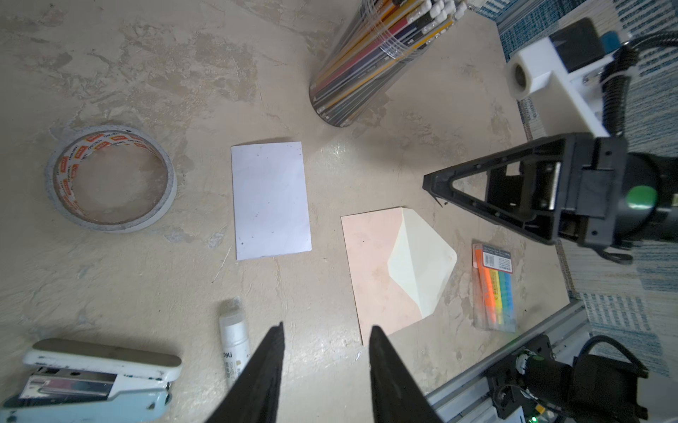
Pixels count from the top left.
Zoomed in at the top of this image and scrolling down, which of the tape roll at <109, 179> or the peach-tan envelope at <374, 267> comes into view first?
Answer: The tape roll.
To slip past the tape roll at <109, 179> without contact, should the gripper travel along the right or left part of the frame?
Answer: Right.
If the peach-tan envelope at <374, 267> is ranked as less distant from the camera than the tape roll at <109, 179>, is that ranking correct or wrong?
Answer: Wrong.
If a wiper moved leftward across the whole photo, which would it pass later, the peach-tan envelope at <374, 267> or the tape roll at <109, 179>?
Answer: The tape roll.
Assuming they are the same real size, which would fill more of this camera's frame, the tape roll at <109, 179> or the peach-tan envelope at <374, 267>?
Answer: The tape roll.
